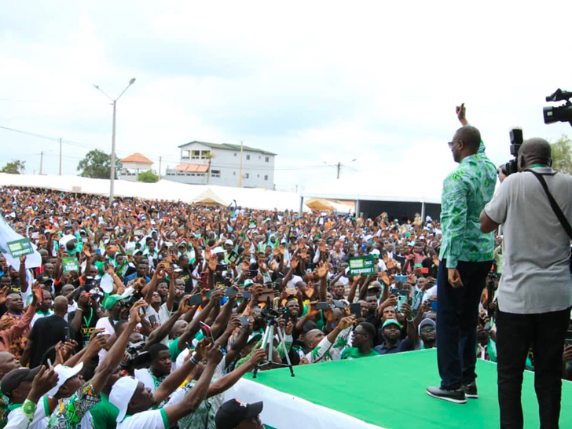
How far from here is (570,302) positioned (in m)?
2.96

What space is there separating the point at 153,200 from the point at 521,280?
4211cm

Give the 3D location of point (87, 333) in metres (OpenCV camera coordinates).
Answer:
(-2.34, 1.40, 7.29)

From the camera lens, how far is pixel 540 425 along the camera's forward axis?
121 inches

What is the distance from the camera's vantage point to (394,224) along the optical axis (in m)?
25.8

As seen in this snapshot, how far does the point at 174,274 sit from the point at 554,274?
20.3ft

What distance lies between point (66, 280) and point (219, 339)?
19.7 feet

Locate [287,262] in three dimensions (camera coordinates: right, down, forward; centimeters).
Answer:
(3, 106, 1352)

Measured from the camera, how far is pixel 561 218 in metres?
2.92

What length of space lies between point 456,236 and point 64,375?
8.52ft

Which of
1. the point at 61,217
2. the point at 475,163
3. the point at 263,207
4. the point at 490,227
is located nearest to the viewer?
the point at 490,227

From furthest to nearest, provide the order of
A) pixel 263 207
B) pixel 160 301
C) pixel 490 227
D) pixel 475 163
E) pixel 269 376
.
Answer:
pixel 263 207 > pixel 160 301 > pixel 269 376 > pixel 475 163 > pixel 490 227

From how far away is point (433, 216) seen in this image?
3276 cm

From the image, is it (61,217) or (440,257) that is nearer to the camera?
(440,257)

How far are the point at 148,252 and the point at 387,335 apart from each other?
27.1 ft

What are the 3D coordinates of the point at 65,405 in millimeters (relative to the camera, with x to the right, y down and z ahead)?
(-1358, 1174, 3819)

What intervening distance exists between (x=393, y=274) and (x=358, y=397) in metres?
7.39

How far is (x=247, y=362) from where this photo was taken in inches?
163

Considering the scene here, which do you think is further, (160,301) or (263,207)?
(263,207)

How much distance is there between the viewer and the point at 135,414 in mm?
3746

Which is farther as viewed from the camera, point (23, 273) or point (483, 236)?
point (23, 273)

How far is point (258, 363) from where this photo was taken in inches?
176

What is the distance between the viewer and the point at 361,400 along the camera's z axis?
12.6 feet
